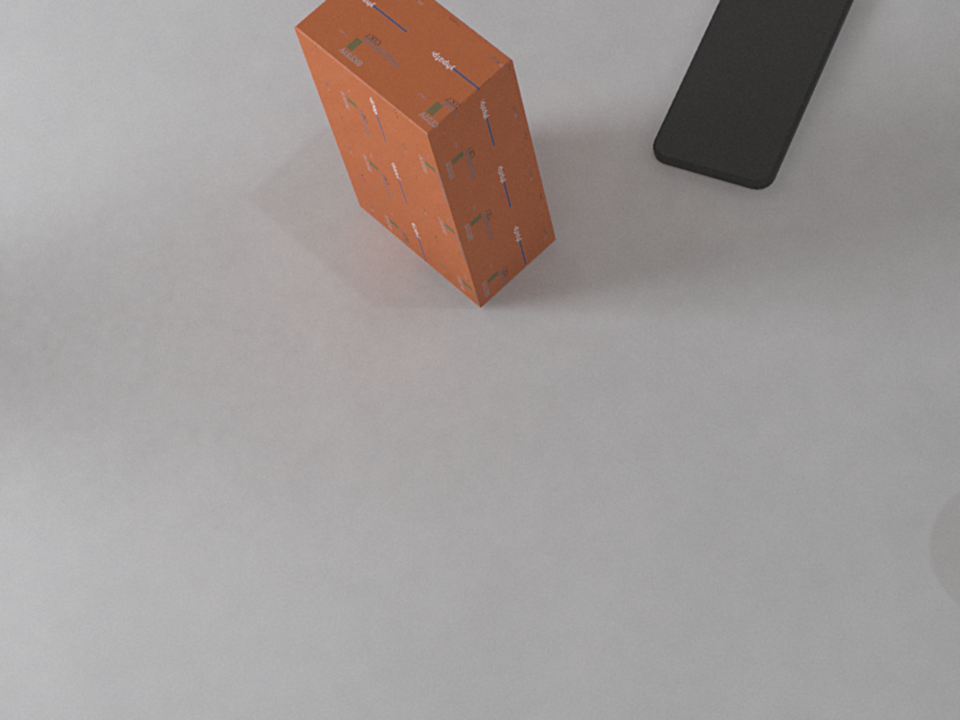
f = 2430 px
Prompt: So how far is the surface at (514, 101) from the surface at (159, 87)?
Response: The segment joining the surface at (514, 101) and the surface at (159, 87) has a length of 0.3 m.

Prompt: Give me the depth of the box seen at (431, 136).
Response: From the lens, the box seen at (431, 136) is about 1.3 m away.

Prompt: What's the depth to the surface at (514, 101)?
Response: The surface at (514, 101) appears at a camera distance of 1.3 m.

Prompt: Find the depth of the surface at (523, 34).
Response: Relative to the camera, the surface at (523, 34) sits at a depth of 1.5 m.

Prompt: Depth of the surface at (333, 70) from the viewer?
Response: From the viewpoint of this photo, the surface at (333, 70) is 1.3 m away.

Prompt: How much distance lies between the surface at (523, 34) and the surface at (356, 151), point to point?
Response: Taking depth into account, the surface at (523, 34) and the surface at (356, 151) are 0.2 m apart.

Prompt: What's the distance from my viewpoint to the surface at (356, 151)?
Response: Along the camera's viewing axis, the surface at (356, 151) is 1.4 m out.

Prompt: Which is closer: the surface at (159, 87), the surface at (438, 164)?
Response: For the surface at (159, 87) versus the surface at (438, 164), closer to the camera is the surface at (438, 164).

